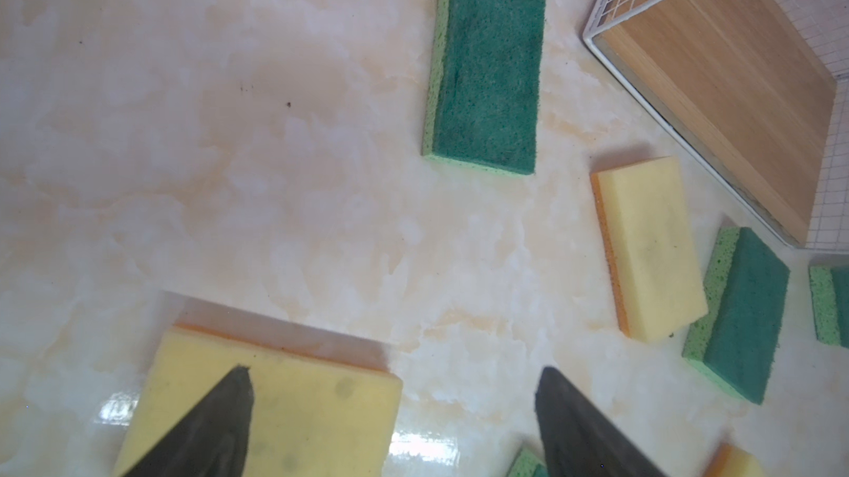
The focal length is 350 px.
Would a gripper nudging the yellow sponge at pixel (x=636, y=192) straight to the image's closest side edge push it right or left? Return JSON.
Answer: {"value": "right"}
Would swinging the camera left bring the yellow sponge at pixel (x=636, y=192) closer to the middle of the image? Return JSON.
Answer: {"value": "no"}
